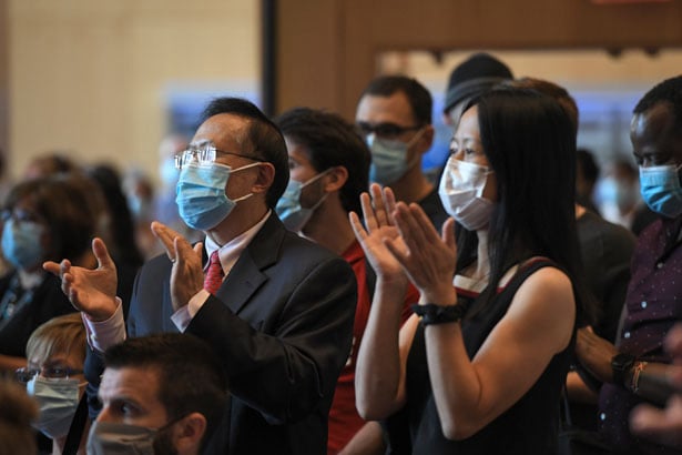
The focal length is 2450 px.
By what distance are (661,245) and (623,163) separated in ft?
42.1

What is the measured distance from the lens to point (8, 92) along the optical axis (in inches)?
1008

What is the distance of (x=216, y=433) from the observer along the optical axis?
589cm

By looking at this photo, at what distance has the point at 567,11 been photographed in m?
12.0

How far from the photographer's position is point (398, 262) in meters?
5.35

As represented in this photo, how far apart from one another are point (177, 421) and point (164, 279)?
1.03 metres

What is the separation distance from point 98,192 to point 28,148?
19.1m

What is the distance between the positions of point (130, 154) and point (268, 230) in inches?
923

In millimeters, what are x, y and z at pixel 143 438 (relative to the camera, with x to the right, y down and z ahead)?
(-430, 461, 5332)

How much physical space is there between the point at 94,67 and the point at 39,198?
2047 cm

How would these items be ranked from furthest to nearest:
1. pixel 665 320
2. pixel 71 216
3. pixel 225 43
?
pixel 225 43
pixel 71 216
pixel 665 320

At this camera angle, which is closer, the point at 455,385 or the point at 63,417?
the point at 455,385

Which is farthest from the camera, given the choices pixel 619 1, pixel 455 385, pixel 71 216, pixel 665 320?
pixel 619 1

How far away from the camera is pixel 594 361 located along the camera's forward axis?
21.6 feet

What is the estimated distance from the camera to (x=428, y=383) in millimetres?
5773

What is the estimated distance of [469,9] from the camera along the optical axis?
12234 millimetres

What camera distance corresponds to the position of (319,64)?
12.7m

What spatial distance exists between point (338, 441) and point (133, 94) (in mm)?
22737

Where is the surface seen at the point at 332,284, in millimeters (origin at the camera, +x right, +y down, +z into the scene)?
(-22, 141, 6035)

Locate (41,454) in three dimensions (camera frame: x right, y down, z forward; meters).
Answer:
(-0.94, 0.71, 7.65)

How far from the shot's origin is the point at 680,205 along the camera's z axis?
21.5 feet

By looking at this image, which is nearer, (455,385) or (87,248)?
(455,385)
